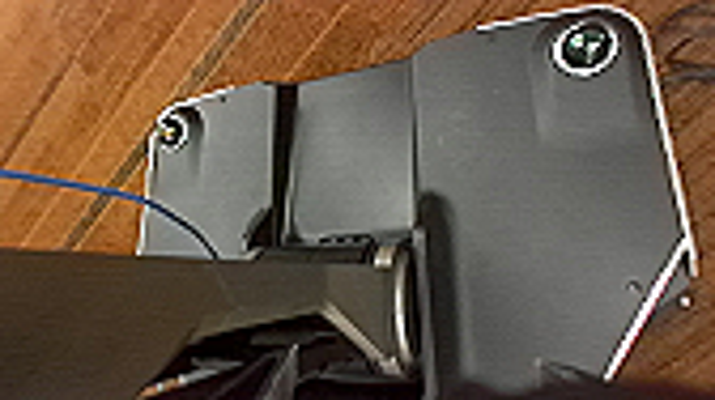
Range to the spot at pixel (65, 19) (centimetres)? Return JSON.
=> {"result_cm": 101}
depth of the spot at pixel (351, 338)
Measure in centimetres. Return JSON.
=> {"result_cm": 28}
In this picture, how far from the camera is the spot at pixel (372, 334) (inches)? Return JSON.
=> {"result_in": 12}
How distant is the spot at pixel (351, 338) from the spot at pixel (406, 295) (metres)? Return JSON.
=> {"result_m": 0.08}
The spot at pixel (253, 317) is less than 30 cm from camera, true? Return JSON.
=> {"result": true}
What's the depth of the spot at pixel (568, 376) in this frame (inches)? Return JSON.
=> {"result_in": 4}
